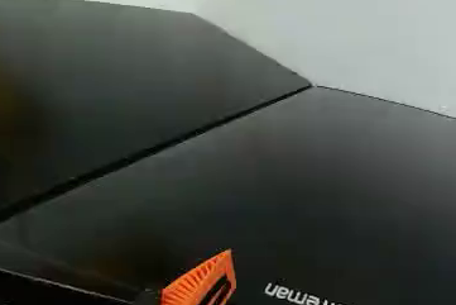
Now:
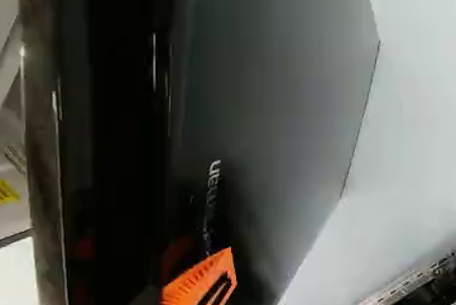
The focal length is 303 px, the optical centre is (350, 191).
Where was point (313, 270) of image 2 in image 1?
hidden
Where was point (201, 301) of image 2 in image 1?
on the gripper
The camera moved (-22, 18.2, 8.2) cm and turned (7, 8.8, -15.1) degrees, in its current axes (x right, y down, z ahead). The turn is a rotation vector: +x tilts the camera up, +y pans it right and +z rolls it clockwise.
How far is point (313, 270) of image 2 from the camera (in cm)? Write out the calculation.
Match in image 1: hidden, so can't triangulate
Estimated depth ~ 102.3 cm
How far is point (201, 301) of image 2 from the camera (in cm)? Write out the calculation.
Match in image 1: it moves with the camera, so can't triangulate
Estimated depth ~ 14.7 cm
